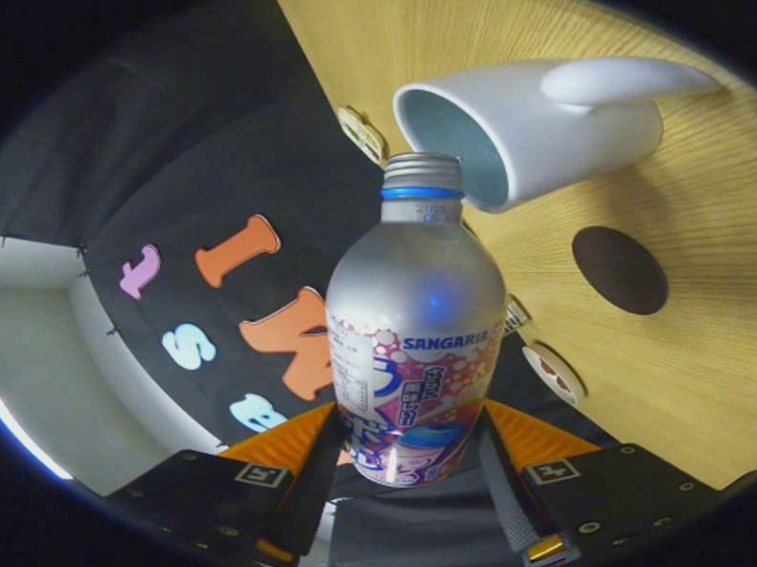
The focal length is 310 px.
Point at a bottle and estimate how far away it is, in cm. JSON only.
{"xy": [415, 321], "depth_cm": 8.8}
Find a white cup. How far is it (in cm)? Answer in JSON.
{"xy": [534, 129], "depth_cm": 7.3}
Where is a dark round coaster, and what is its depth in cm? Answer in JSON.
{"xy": [621, 270], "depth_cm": 19.6}
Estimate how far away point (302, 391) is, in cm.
97.2
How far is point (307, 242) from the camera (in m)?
0.864
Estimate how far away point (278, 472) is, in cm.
7.4
